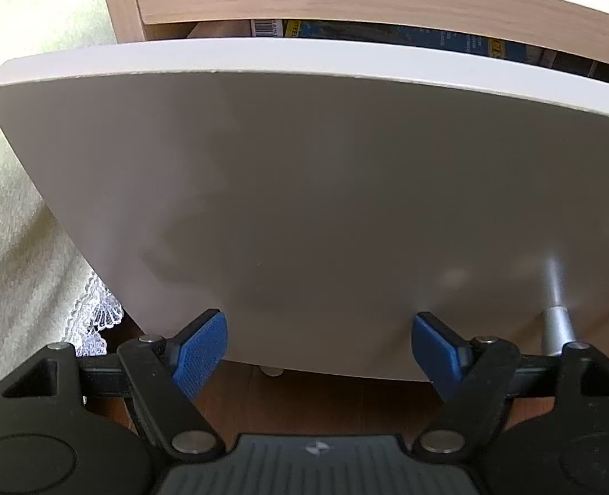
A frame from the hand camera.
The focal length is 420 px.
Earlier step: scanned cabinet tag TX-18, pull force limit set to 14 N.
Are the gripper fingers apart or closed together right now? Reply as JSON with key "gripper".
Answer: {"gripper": "apart"}
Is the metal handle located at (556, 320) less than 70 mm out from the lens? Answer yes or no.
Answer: No.
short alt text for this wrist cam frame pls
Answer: Gripper facing a white-fronted drawer
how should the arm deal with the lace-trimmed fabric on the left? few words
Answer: Steer clear, avoid snagging it
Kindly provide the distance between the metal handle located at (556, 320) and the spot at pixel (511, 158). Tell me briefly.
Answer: About 75 mm apart.
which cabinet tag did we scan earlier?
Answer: The scanned cabinet tag was TX-18.
